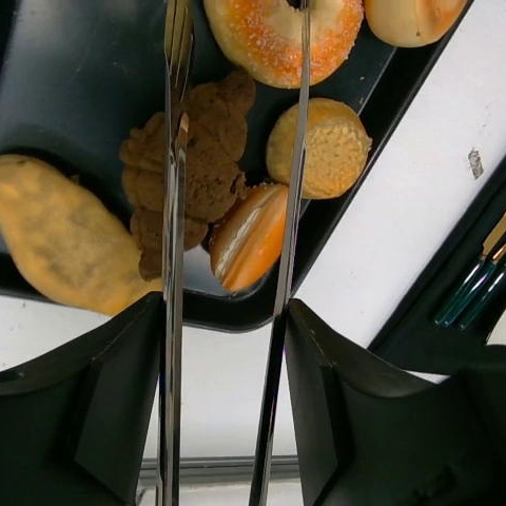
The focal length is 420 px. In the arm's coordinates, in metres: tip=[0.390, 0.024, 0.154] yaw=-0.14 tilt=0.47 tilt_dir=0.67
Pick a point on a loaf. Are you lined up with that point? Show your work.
Loaf: at (60, 242)
Where the gripper would land: (157, 174)
Error right in the image ≈ -0.062 m
Error up in the image ≈ -0.019 m
Image right, in the arm's axes = (cos(yaw), sin(yaw)) = (cos(-0.14), sin(-0.14)) = (0.990, -0.140)
Image up, in the arm's axes = (-sin(yaw), cos(yaw)) = (0.140, 0.990)
Move = error right · image right + error up · image up = -0.062 · (0.990, -0.140) + (-0.019) · (0.140, 0.990) = (-0.064, -0.010) m
Goal = tip + move = (0.390, 0.024) + (-0.064, -0.010) = (0.326, 0.014) m
Distance to move = √((-0.064)² + (-0.010)²) = 0.065 m
Lined up (within 0.02 m)? 0.065 ≥ 0.02, so no
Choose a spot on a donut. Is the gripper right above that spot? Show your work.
Donut: at (271, 42)
Where the gripper would land: (157, 174)
Error right in the image ≈ 0.058 m
Error up in the image ≈ 0.077 m
Image right, in the arm's axes = (cos(yaw), sin(yaw)) = (cos(-0.14), sin(-0.14)) = (0.990, -0.140)
Image up, in the arm's axes = (-sin(yaw), cos(yaw)) = (0.140, 0.990)
Move = error right · image right + error up · image up = 0.058 · (0.990, -0.140) + 0.077 · (0.140, 0.990) = (0.068, 0.068) m
Goal = tip + move = (0.390, 0.024) + (0.068, 0.068) = (0.458, 0.092) m
Distance to move = √(0.068² + 0.068²) = 0.096 m
Lined up (within 0.02 m)? 0.096 ≥ 0.02, so no
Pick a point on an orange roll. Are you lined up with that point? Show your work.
Orange roll: at (250, 237)
Where the gripper would land: (157, 174)
Error right in the image ≈ 0.045 m
Error up in the image ≈ -0.029 m
Image right, in the arm's axes = (cos(yaw), sin(yaw)) = (cos(-0.14), sin(-0.14)) = (0.990, -0.140)
Image up, in the arm's axes = (-sin(yaw), cos(yaw)) = (0.140, 0.990)
Move = error right · image right + error up · image up = 0.045 · (0.990, -0.140) + (-0.029) · (0.140, 0.990) = (0.040, -0.035) m
Goal = tip + move = (0.390, 0.024) + (0.040, -0.035) = (0.430, -0.011) m
Distance to move = √(0.040² + (-0.035)²) = 0.053 m
Lined up (within 0.02 m)? 0.053 ≥ 0.02, so no
